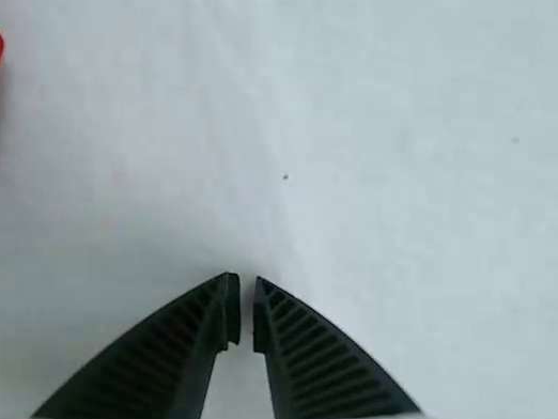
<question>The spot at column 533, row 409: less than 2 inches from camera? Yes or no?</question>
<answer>No</answer>
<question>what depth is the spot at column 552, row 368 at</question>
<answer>6.1 inches</answer>
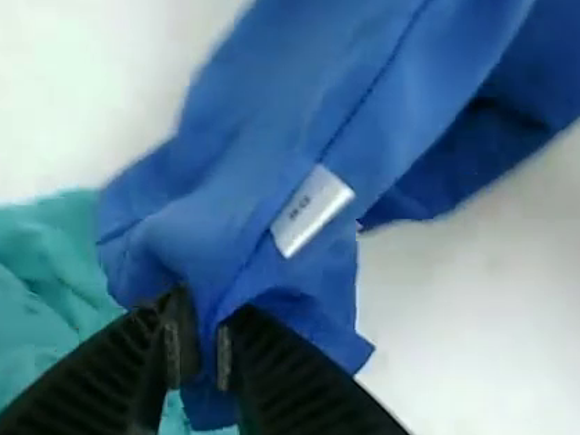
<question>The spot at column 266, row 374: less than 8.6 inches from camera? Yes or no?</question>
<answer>Yes</answer>
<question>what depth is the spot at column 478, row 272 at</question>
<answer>10.6 inches</answer>
